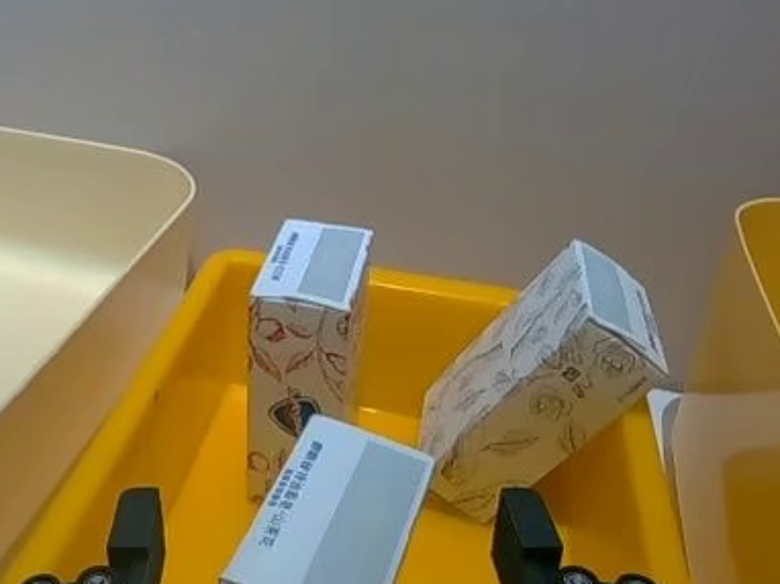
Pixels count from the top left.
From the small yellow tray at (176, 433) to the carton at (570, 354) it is 5.8 inches.
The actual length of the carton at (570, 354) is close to 4.3 inches.
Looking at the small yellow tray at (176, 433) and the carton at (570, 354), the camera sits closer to the carton.
